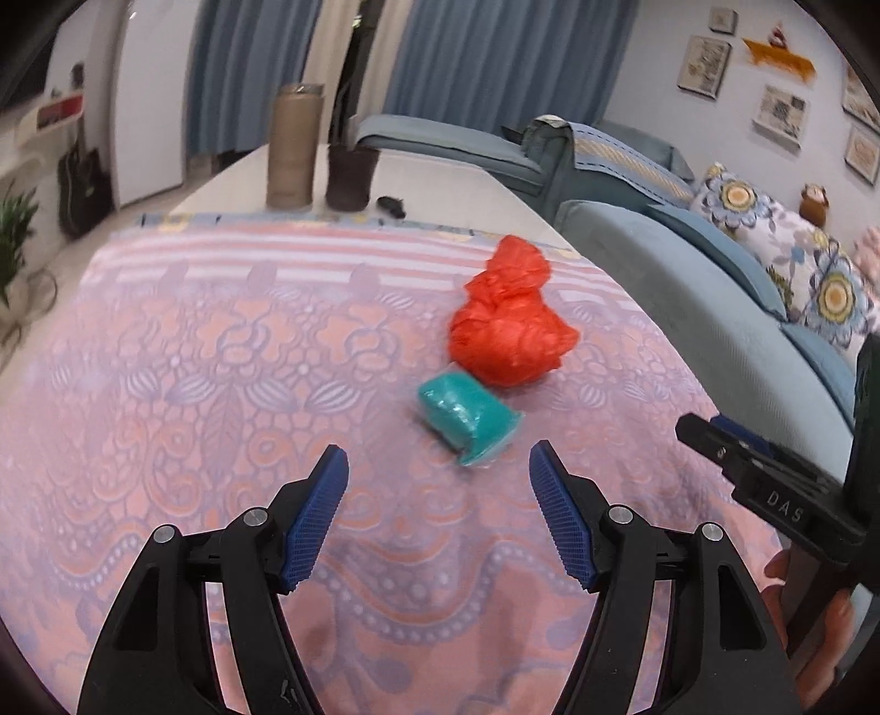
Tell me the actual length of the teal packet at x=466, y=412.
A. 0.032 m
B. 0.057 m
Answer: B. 0.057 m
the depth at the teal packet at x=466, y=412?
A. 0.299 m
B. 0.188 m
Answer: B. 0.188 m
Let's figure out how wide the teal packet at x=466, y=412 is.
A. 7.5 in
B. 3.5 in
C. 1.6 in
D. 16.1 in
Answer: C. 1.6 in
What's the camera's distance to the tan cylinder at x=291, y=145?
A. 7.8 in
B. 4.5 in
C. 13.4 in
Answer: C. 13.4 in
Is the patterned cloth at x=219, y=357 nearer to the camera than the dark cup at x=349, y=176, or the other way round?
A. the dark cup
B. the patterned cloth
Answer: B. the patterned cloth
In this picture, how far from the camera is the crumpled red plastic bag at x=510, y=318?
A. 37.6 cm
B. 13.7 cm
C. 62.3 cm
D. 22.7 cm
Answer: D. 22.7 cm
